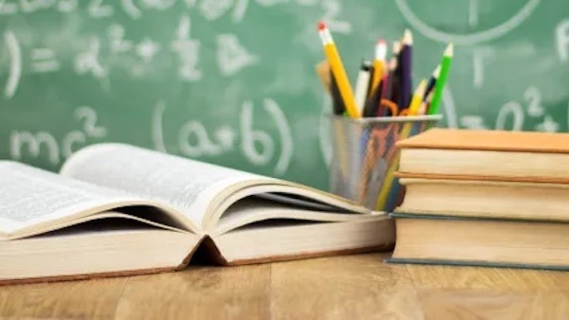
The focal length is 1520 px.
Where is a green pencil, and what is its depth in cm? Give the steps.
Location: (441, 80)
Endpoints: (431, 114), (451, 44)
Size in pixels = √((451 - 431)² + (114 - 44)²) = 73 px
Actual size ≈ 6.5 cm
Depth = focal length × actual size / size in pixels = 1520 × 6.5 / 73 = 135.3 cm
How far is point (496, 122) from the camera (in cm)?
155.8
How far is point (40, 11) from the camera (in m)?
1.568
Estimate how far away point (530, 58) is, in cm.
155.0
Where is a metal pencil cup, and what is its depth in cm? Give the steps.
Location: (371, 157)
Endpoints: (347, 198), (394, 116)
Size in pixels = √((394 - 347)² + (198 - 116)²) = 95 px
Actual size ≈ 8.4 cm
Depth = focal length × actual size / size in pixels = 1520 × 8.4 / 95 = 134.4 cm
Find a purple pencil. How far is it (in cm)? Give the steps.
Location: (406, 70)
Endpoints: (404, 108), (408, 29)
Size in pixels = √((408 - 404)² + (108 - 29)²) = 79 px
Actual size ≈ 7.1 cm
Depth = focal length × actual size / size in pixels = 1520 × 7.1 / 79 = 136.6 cm
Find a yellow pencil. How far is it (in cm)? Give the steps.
Location: (338, 70)
Endpoints: (321, 22), (356, 116)
Size in pixels = √((356 - 321)² + (116 - 22)²) = 100 px
Actual size ≈ 9.0 cm
Depth = focal length × actual size / size in pixels = 1520 × 9.0 / 100 = 136.8 cm
